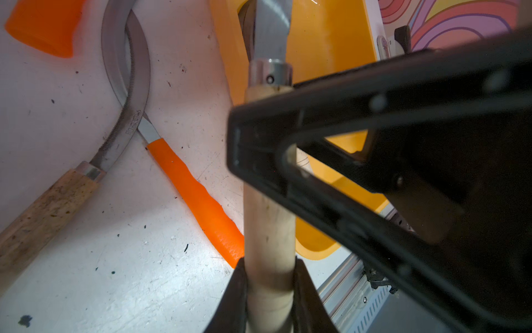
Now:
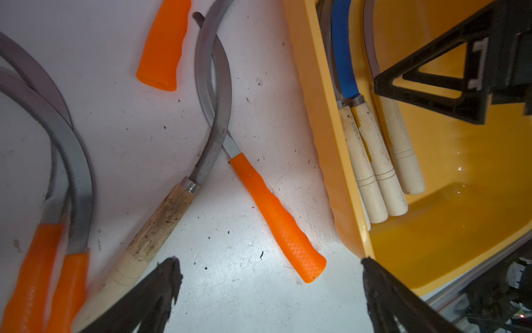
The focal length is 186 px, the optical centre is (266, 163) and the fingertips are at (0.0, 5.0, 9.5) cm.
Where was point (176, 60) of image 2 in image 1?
[72, 23]
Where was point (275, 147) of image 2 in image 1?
[201, 136]
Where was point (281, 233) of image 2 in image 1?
[208, 223]
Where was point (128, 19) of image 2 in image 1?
out of view
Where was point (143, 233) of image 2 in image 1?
[9, 233]
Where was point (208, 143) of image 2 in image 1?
[118, 124]
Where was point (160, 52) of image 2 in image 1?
[47, 6]
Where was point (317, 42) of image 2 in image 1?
[235, 27]
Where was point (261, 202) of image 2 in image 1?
[185, 192]
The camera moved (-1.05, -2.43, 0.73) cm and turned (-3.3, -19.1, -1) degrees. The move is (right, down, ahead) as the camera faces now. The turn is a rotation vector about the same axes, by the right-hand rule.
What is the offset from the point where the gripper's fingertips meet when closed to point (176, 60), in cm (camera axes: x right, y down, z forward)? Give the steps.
Match in image 1: (72, 23)
Lens distortion: small
With the camera's turn undone = (72, 23) rotated by (3.3, 19.1, 1) degrees = (168, 38)
Disparity in y = 38 - 60 = -22 px
Pixels from centre = 38 - 163 = -125 px
Depth = (focal length * move down - pixels from centre * move ahead) / disparity = (186 * (-2.43) - (-125) * 0.73) / (-22) = (-451.98 - (-91.25)) / (-22) = -360.73 / (-22) = 16.4 cm
Right of the camera ~ -8.0 cm
Down from the camera ~ -8.5 cm
From the fingertips = (right, down, depth) - fingertips = (-8.0, -8.5, 16.4) - (0.0, 5.0, 9.5) = (-8.0, -13.5, 6.9) cm
Between the fingers? no
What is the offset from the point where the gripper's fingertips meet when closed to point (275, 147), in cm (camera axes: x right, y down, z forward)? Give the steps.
Match in image 1: (201, 136)
Lens distortion: small
With the camera's turn undone = (201, 136) rotated by (3.3, 19.1, 1) degrees = (266, 126)
Disparity in y = 126 - 147 = -21 px
Pixels from centre = 126 - 163 = -37 px
Depth = (focal length * move down - pixels from centre * move ahead) / disparity = (186 * (-2.43) - (-37) * 0.73) / (-21) = (-451.98 - (-27.01)) / (-21) = -424.97 / (-21) = 20.2 cm
Right of the camera = (x - centre x) * depth / focal length = (275 - 266) * 20.2 / 186 = 1.0 cm
Down from the camera = (y - centre y) * depth / focal length = (147 - 163) * 20.2 / 186 = -1.7 cm
From the fingertips = (right, down, depth) - fingertips = (1.0, -1.7, 20.2) - (0.0, 5.0, 9.5) = (1.0, -6.7, 10.7) cm
Between the fingers? no
